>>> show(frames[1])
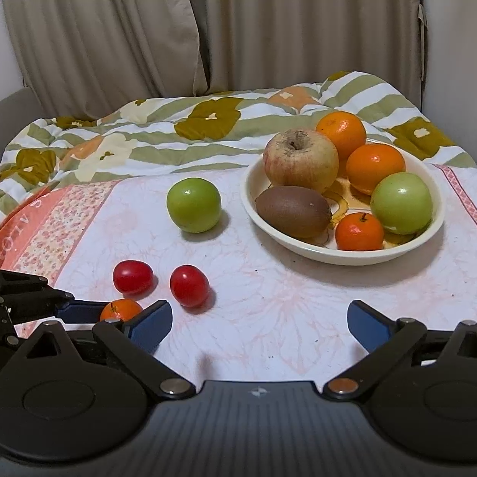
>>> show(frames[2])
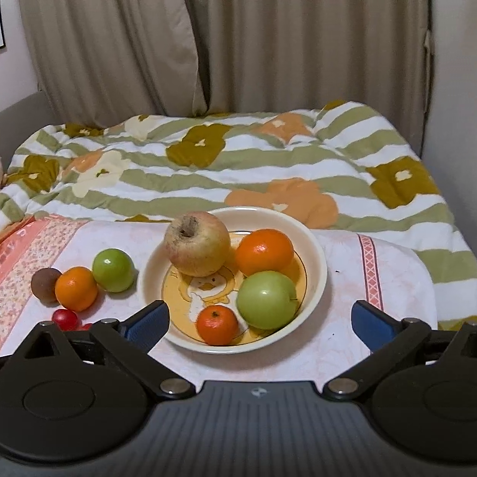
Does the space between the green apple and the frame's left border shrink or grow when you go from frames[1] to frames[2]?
Grow
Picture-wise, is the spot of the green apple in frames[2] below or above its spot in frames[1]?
Below
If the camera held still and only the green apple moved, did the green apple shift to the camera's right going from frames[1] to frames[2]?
Yes
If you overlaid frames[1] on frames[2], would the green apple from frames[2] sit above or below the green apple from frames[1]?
Below
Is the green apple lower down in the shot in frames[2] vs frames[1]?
Yes
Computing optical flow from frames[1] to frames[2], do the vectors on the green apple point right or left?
Right
